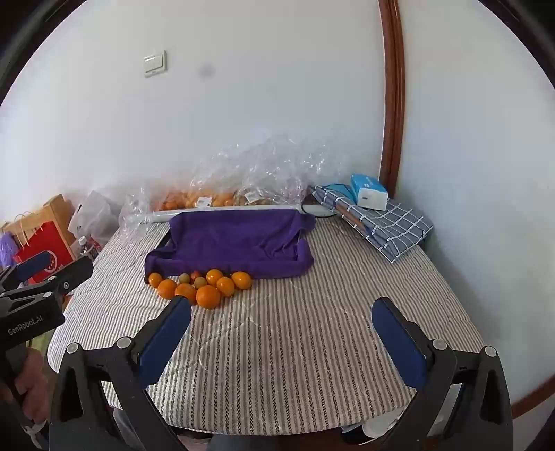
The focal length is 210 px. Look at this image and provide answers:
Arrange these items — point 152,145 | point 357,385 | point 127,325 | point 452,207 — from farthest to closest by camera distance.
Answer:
point 152,145 > point 452,207 > point 127,325 > point 357,385

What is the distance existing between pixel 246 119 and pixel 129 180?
498 millimetres

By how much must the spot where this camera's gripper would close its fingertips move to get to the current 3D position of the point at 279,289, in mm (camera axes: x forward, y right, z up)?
(254, -5, -61)

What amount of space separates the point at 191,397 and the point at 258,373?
0.345 ft

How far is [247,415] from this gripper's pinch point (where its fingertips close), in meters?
0.211

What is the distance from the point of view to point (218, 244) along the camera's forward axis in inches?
19.01

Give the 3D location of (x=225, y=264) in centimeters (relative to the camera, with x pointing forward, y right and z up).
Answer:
(39.1, -10.4, -5.3)

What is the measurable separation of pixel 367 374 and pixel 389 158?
69.0 cm

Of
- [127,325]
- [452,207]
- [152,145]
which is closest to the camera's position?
[127,325]

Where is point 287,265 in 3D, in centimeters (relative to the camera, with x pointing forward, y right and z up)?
(39.0, 1.2, -5.3)

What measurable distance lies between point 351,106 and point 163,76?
63.2cm

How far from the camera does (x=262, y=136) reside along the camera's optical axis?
631 mm

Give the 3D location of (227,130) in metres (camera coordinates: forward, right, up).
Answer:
(0.608, -0.171, 0.338)

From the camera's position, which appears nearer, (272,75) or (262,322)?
(262,322)

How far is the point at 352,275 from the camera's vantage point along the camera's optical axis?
0.404m

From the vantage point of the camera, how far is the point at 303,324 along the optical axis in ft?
1.046

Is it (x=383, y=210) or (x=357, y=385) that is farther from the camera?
(x=383, y=210)

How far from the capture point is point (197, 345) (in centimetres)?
28.4

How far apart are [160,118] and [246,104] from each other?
29.8 centimetres

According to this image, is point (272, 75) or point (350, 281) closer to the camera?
point (350, 281)

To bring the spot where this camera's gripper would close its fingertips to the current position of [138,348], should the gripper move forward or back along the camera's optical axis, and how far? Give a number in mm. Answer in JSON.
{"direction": "back", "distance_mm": 67}

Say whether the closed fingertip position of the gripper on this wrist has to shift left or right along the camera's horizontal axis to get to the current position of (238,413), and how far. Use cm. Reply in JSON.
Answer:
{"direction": "left", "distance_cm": 5.6}

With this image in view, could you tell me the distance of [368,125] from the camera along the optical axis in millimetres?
626

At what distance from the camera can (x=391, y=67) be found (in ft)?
1.545

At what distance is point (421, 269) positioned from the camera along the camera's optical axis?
40.6cm

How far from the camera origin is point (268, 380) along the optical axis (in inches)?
9.61

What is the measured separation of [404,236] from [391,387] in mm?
351
